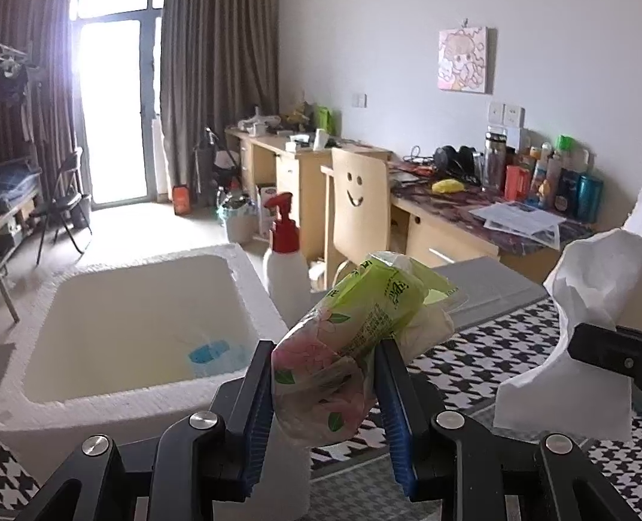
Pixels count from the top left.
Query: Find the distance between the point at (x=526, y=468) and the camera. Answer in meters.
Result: 0.06 metres.
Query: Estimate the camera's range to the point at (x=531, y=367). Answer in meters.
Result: 0.39 metres.
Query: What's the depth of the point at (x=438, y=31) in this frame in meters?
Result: 1.43 metres.
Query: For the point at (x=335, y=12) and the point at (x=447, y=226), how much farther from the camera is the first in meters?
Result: 1.30 metres.
